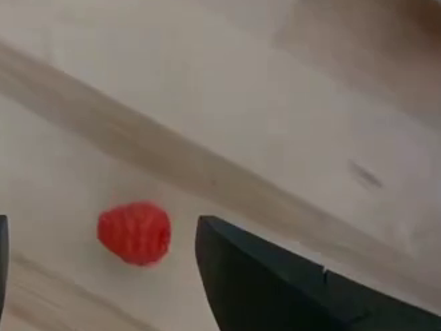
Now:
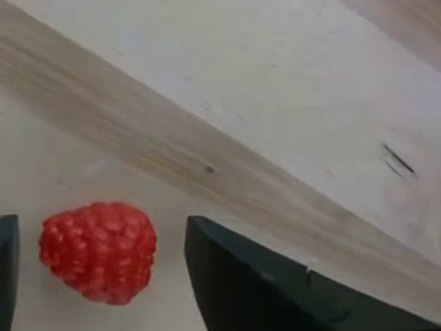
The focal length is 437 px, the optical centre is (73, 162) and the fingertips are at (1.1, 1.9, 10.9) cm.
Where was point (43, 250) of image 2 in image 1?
[98, 231]
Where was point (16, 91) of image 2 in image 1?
[82, 134]
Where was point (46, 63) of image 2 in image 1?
[100, 116]
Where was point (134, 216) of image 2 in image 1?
[155, 211]
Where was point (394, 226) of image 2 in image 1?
[368, 225]
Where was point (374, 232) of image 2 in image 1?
[349, 229]
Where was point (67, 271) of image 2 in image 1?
[113, 244]
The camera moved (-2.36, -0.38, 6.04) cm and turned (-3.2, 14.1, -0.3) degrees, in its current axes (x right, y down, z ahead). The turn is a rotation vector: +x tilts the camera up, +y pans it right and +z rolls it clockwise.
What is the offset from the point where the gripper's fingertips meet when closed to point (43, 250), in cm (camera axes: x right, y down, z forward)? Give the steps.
Match in image 1: (98, 231)
Lens distortion: small
Corrected for the turn = (98, 231) rotated by (3.2, -14.1, 0.3) degrees = (-11, 207)
Disparity in x = -11 - 43 = -54 px
Pixels from centre = -11 - 73 = -84 px
Depth = (focal length * move right - pixels from centre * move ahead) / disparity = (437 * (-2.36) - (-84) * 6.04) / (-54) = (-1031.32 - (-507.36)) / (-54) = -523.96 / (-54) = 9.7 cm
Right of the camera = (x - centre x) * depth / focal length = (43 - 73) * 9.7 / 437 = -0.7 cm
Down from the camera = (y - centre y) * depth / focal length = (250 - 162) * 9.7 / 437 = 2.0 cm
From the fingertips = (right, down, depth) - fingertips = (-0.7, 2.0, 9.7) - (1.1, 1.9, 10.9) = (-1.8, 0.1, -1.2) cm
Is that point where the fingertips would close? yes
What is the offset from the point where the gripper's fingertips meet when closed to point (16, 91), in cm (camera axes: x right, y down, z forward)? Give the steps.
Match in image 1: (82, 134)
Lens distortion: small
Corrected for the turn = (82, 134) rotated by (3.2, -14.1, 0.3) degrees = (-27, 108)
Disparity in x = -27 - 16 = -43 px
Pixels from centre = -27 - 73 = -100 px
Depth = (focal length * move right - pixels from centre * move ahead) / disparity = (437 * (-2.36) - (-100) * 6.04) / (-43) = (-1031.32 - (-604)) / (-43) = -427.32 / (-43) = 9.9 cm
Right of the camera = (x - centre x) * depth / focal length = (16 - 73) * 9.9 / 437 = -1.3 cm
Down from the camera = (y - centre y) * depth / focal length = (91 - 162) * 9.9 / 437 = -1.6 cm
From the fingertips = (right, down, depth) - fingertips = (-1.3, -1.6, 9.9) - (1.1, 1.9, 10.9) = (-2.4, -3.5, -1.0) cm
Is that point where the fingertips would close? no
